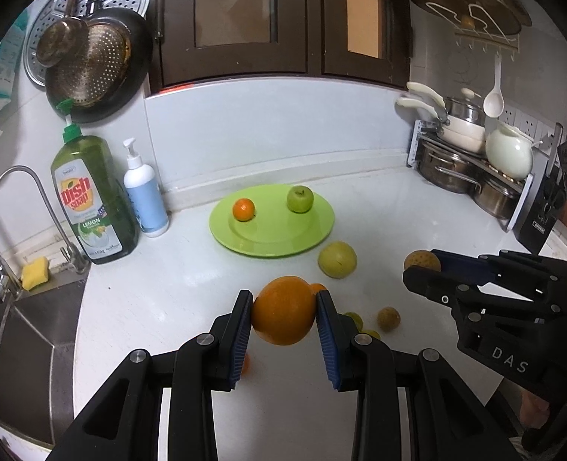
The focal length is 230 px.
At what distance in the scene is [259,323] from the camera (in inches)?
4.05

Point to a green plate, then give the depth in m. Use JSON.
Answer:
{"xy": [271, 238], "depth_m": 0.376}

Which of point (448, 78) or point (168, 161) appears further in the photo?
point (448, 78)

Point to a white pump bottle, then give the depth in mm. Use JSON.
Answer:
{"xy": [145, 199], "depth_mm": 340}

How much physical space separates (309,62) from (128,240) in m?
0.564

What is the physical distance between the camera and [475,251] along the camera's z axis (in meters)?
0.343

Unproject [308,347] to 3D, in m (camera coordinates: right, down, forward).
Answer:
(0.028, 0.129, 0.230)

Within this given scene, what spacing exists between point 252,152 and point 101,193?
31.7cm

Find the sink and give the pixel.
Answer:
[28, 332]

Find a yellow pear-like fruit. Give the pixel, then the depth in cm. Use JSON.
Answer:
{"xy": [338, 260], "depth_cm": 28.6}

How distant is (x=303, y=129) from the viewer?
0.493 meters

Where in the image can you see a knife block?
[541, 212]

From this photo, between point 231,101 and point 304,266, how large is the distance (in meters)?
0.340

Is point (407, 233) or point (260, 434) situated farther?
point (407, 233)

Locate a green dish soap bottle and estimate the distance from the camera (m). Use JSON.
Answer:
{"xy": [94, 204], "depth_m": 0.268}

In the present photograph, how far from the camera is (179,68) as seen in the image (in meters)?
0.359

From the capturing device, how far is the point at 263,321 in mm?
102

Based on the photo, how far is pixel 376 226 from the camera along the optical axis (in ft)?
1.339

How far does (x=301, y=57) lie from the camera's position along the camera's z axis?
44.2 cm

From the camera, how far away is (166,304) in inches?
10.72

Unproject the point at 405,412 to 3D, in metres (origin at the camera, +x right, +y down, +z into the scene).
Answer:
(0.128, 0.187, 0.156)

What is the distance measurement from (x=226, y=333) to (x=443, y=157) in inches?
26.93

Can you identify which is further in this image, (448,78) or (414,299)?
(448,78)
